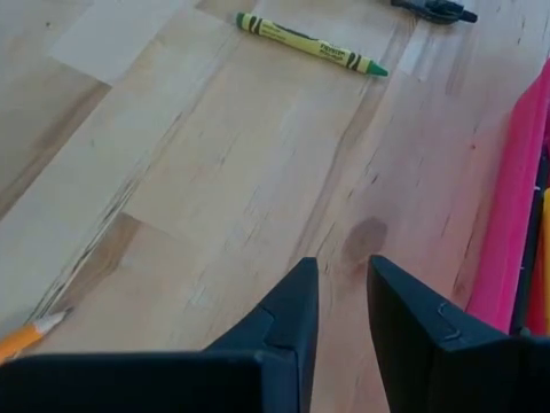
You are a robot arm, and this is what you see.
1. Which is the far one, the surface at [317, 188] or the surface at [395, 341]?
the surface at [317, 188]
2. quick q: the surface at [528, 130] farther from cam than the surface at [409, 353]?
yes
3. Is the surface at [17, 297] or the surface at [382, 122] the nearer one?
the surface at [17, 297]
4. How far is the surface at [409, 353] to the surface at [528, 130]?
approximately 17.1 centimeters
